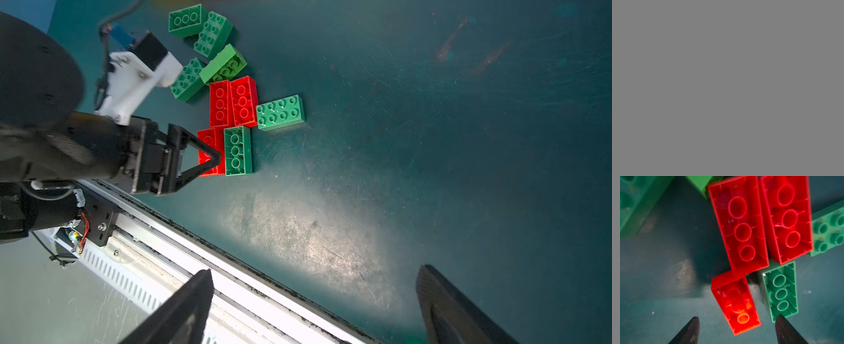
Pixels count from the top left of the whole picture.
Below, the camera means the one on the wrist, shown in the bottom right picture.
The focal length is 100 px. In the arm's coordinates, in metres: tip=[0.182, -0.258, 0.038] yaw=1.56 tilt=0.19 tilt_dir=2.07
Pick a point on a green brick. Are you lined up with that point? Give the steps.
Green brick: pixel (622, 196)
Where the gripper would land: (734, 311)
Gap right in the picture ≈ -0.065 m
Gap up in the picture ≈ 0.090 m
Picture right, in the arm's axes = (cos(yaw), sin(yaw)) = (cos(1.56), sin(1.56)) = (0.011, 1.000)
Picture up, in the arm's axes = (-sin(yaw), cos(yaw)) = (-1.000, 0.011)
Move = gap right * picture right + gap up * picture up = -0.065 * (0.011, 1.000) + 0.090 * (-1.000, 0.011) = (-0.091, -0.064) m
Goal = tip + move = (0.182, -0.258) + (-0.091, -0.064) = (0.091, -0.322) m
Distance to move = sqrt((-0.091)^2 + (-0.064)^2) = 0.111 m
Lined up (within 0.02 m)? 0.111 >= 0.02, so no
